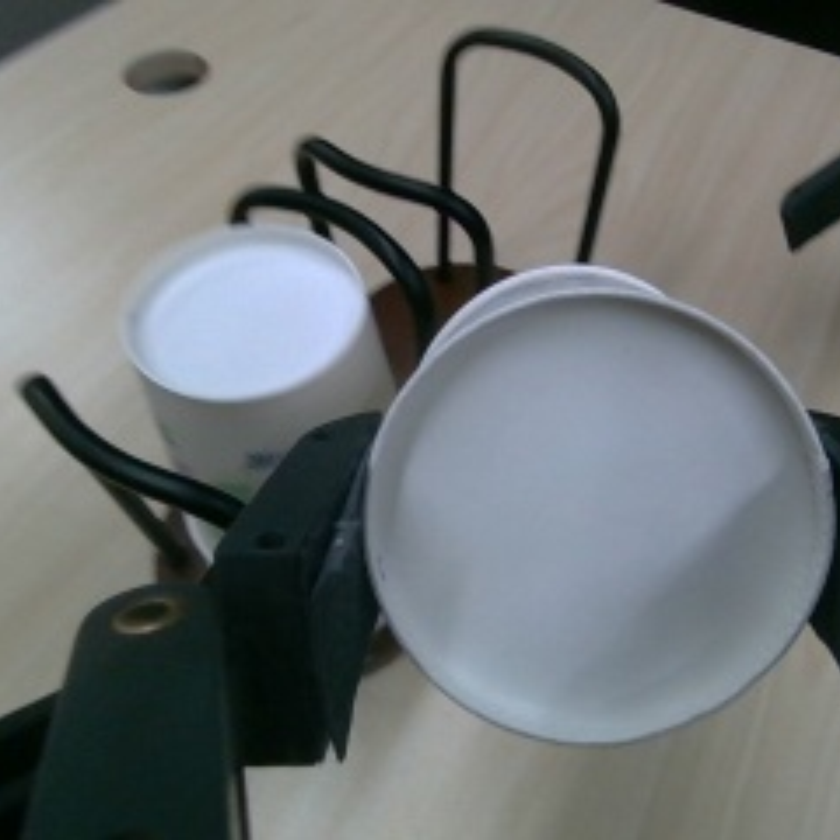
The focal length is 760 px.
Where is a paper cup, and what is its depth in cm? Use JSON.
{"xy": [250, 323], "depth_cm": 16.3}
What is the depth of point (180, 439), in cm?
16.5
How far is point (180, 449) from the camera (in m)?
0.169
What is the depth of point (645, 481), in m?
0.085
